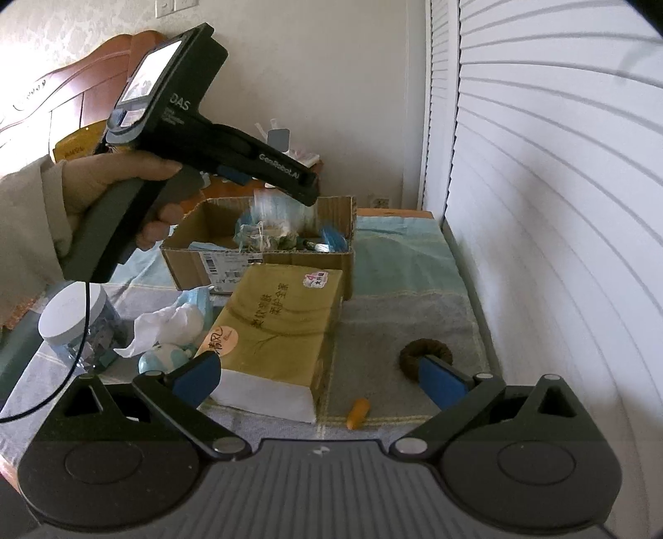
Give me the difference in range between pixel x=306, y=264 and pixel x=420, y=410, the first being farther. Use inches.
3.0 inches.
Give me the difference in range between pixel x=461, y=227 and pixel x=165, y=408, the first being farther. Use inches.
14.0 inches.
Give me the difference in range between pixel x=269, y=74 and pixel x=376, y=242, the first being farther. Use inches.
15.1 inches.
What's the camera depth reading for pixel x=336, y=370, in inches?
10.6 inches.
